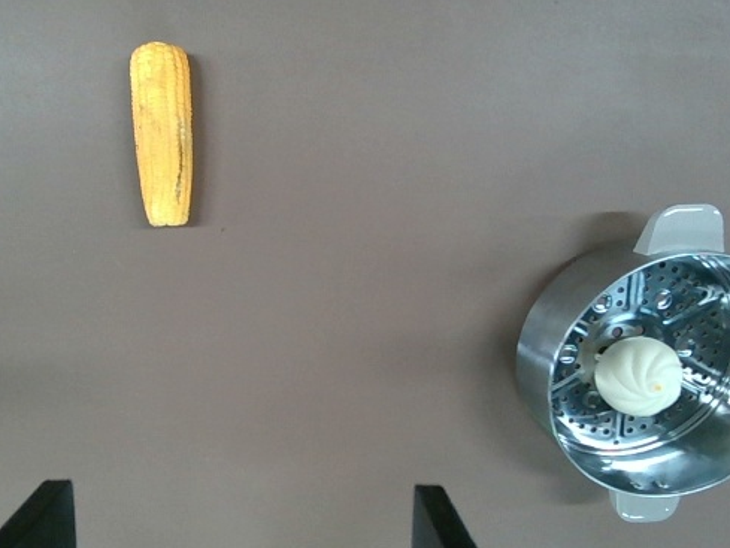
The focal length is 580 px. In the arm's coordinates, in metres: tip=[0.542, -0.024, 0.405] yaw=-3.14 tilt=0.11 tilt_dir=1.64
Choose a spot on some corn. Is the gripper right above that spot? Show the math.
Corn: at (163, 133)
Where the gripper would land: (268, 256)
Offset right in the picture ~ -0.088 m
Offset up in the picture ~ 0.115 m
Picture right, in the arm's axes = (cos(yaw), sin(yaw)) = (cos(-3.14), sin(-3.14)) = (-1.000, -0.002)
Picture up, in the arm's axes = (-sin(yaw), cos(yaw)) = (0.002, -1.000)
Move = offset right * picture right + offset up * picture up = -0.088 * (-1.000, -0.002) + 0.115 * (0.002, -1.000) = (0.088, -0.115) m
Target = tip + move = (0.542, -0.024) + (0.088, -0.115) = (0.630, -0.139) m
Length of the move = sqrt(0.088**2 + (-0.115)**2) = 0.145 m
Lined up (within 0.02 m)? 0.145 >= 0.02, so no
